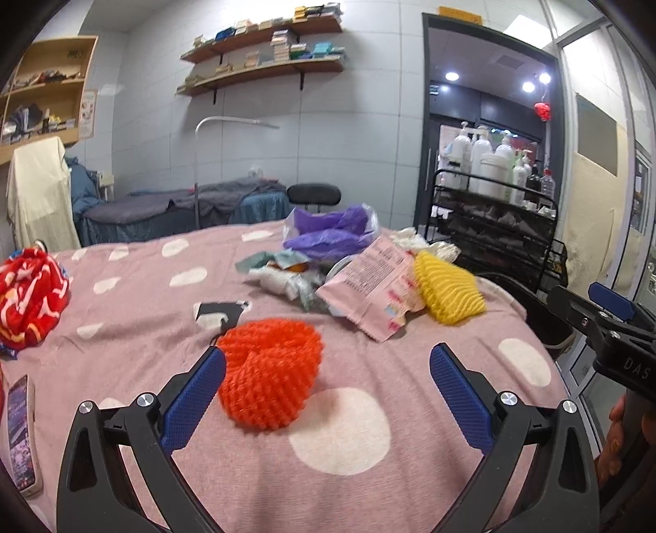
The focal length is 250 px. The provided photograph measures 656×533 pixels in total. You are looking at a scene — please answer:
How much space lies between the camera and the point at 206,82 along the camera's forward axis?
1151 millimetres

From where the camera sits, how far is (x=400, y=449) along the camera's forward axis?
0.410 feet

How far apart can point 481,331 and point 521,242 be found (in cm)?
63.4

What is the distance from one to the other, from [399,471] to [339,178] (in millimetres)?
1483

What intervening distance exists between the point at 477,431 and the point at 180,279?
433mm

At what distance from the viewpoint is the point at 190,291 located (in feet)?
1.081

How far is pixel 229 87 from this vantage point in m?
1.300

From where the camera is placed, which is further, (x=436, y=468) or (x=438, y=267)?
(x=438, y=267)

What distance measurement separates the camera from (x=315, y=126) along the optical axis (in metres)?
1.325

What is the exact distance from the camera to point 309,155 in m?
1.406

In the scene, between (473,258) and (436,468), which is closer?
(436,468)

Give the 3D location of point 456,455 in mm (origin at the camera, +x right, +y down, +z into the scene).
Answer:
(80, 113, 113)

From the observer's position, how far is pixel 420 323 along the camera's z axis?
0.834 ft

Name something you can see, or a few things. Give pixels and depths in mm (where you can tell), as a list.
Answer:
- red patterned cloth (28,295)
- orange foam fruit net (268,371)
- phone (20,434)
- pink polka-dot bed cover (369,471): 114 mm

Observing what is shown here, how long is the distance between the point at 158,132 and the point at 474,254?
2453 mm

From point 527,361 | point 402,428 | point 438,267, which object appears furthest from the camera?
point 438,267

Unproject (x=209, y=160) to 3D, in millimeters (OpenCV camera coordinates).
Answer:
(-883, -842, 1566)

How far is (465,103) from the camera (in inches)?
122.26
